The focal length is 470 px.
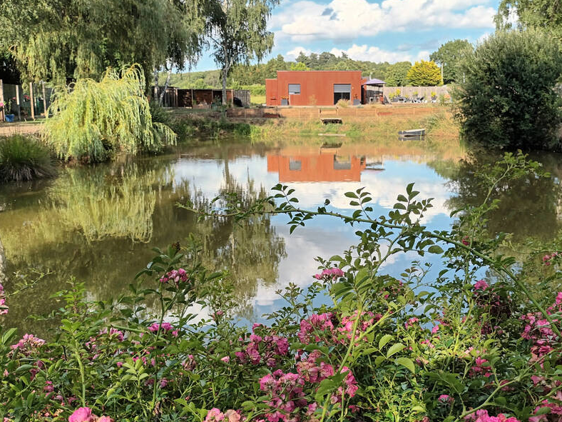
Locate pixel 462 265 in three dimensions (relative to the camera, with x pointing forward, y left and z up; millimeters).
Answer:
(1968, -781, -232)

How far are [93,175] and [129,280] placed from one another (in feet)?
29.0

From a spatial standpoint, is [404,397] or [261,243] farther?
[261,243]

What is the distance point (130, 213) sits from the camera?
8627 mm

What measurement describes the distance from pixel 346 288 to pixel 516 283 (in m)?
0.66

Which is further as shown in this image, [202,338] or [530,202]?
[530,202]

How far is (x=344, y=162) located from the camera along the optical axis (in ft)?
52.8

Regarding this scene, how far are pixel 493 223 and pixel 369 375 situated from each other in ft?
20.1

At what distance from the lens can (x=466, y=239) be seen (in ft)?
6.48

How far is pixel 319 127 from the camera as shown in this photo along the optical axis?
92.9 feet

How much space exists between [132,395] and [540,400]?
3.91ft

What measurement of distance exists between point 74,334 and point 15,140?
12.3 metres

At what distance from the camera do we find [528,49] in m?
16.0

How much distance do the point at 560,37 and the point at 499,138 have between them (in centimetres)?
869

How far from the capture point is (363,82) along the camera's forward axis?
4010 cm

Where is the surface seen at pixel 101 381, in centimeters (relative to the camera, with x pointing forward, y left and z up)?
(166, 61, -58)

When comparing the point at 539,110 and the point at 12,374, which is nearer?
the point at 12,374

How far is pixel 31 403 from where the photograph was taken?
1229mm

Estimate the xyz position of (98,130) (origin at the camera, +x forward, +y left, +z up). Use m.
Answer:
(14.60, 5.61, 2.50)

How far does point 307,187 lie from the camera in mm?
11294

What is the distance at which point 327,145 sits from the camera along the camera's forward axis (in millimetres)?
21924

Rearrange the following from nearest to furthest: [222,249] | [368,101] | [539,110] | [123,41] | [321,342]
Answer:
[321,342], [222,249], [539,110], [123,41], [368,101]

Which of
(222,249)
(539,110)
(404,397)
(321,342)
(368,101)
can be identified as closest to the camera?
(404,397)
